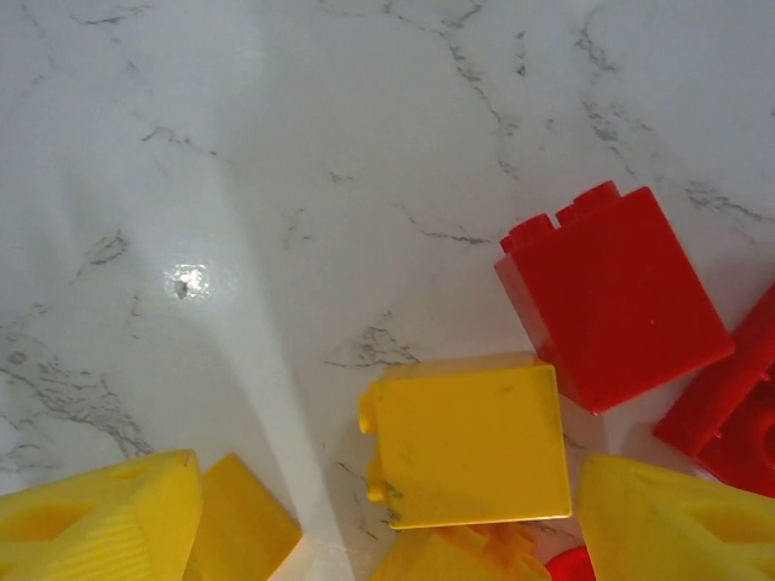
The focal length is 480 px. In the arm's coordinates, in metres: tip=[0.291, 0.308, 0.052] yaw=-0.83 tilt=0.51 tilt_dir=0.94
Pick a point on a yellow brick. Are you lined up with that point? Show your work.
Yellow brick: pixel (471, 442)
Spot straight below the gripper: (394, 466)
Error right in the image ≈ 0.016 m
Error up in the image ≈ 0.006 m
Image right, in the arm's axes = (cos(yaw), sin(yaw)) = (cos(-0.83), sin(-0.83)) = (0.675, -0.738)
Image up, in the arm's axes = (-sin(yaw), cos(yaw)) = (0.738, 0.675)
Move = error right · image right + error up · image up = 0.016 · (0.675, -0.738) + 0.006 · (0.738, 0.675) = (0.015, -0.008) m
Goal = tip + move = (0.291, 0.308) + (0.015, -0.008) = (0.306, 0.300) m
Distance to move = √(0.015² + (-0.008)²) = 0.017 m
Lined up (within 0.02 m)? 0.017 < 0.02, so yes
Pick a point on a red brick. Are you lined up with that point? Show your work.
Red brick: pixel (612, 312)
Spot straight below the gripper: (394, 466)
Error right in the image ≈ 0.045 m
Error up in the image ≈ 0.032 m
Image right, in the arm's axes = (cos(yaw), sin(yaw)) = (cos(-0.83), sin(-0.83)) = (0.675, -0.738)
Image up, in the arm's axes = (-sin(yaw), cos(yaw)) = (0.738, 0.675)
Move = error right · image right + error up · image up = 0.045 · (0.675, -0.738) + 0.032 · (0.738, 0.675) = (0.054, -0.012) m
Goal = tip + move = (0.291, 0.308) + (0.054, -0.012) = (0.345, 0.296) m
Distance to move = √(0.054² + (-0.012)²) = 0.055 m
Lined up (within 0.02 m)? 0.055 ≥ 0.02, so no
